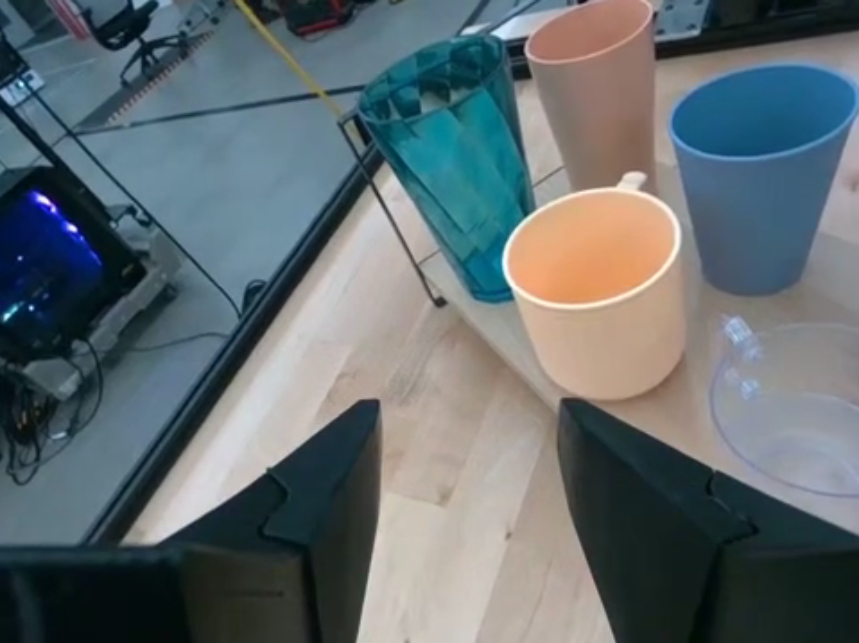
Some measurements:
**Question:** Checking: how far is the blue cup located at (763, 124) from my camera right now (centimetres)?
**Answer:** 31.0 centimetres from the camera.

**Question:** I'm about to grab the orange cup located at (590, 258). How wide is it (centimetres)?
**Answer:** About 7.5 centimetres.

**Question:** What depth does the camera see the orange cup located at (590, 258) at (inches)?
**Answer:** Roughly 12.8 inches from the viewpoint.

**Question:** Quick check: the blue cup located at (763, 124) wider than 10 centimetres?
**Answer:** No

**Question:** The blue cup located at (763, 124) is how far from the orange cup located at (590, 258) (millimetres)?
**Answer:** Roughly 115 millimetres in a straight line.

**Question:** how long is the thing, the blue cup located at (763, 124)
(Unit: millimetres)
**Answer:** I make the blue cup located at (763, 124) about 118 millimetres.

